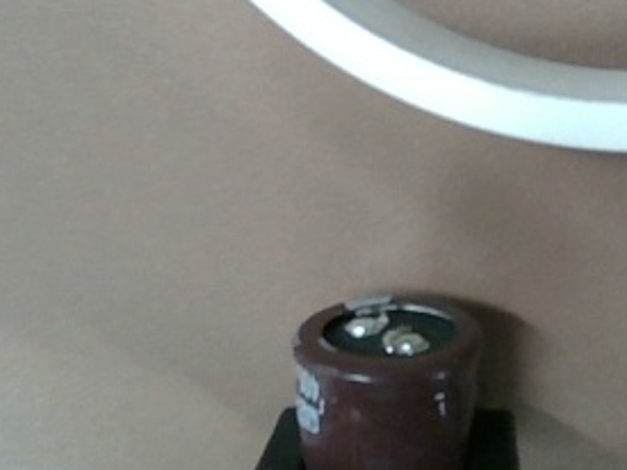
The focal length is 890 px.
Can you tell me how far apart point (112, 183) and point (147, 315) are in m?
0.027

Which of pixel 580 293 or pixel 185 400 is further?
pixel 185 400

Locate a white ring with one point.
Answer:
(625, 94)

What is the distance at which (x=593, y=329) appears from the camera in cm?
15.0

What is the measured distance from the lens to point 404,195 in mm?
155

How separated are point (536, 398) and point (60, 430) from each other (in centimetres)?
10.3

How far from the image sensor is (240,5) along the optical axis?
0.154 m

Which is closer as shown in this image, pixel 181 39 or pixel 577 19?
pixel 577 19

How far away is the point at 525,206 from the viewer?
147 mm

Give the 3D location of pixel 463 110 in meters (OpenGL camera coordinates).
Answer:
(0.021, 0.018, -0.122)

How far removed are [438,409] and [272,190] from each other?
5.2cm

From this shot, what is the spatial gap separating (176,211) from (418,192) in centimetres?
4.8

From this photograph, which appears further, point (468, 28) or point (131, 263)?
point (131, 263)

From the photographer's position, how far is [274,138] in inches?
6.31

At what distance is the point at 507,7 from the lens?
0.137 metres

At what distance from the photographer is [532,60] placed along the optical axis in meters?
0.136

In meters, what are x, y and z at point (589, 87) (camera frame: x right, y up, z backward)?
(0.040, 0.021, -0.123)

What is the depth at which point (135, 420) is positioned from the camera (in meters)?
0.193

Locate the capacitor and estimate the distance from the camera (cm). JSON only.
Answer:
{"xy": [379, 434], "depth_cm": 13.5}
